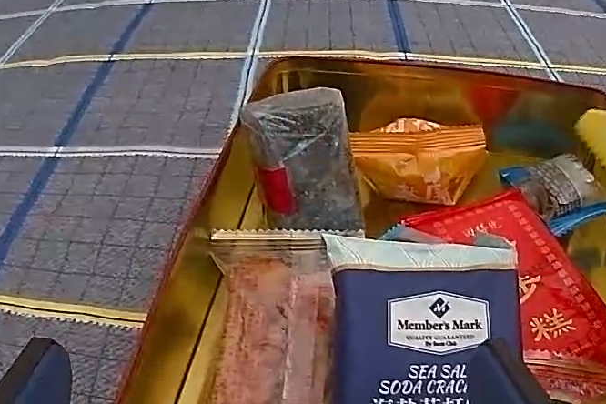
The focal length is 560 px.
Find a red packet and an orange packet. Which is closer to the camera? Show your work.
Red packet: pixel (564, 315), depth: about 18.7 cm
Orange packet: pixel (412, 159), depth: about 23.8 cm
Comparison: 18.7 < 23.8
Closer to the camera: red packet
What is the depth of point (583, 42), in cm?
38.1
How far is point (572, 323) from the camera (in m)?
0.184
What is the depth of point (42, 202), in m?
0.275
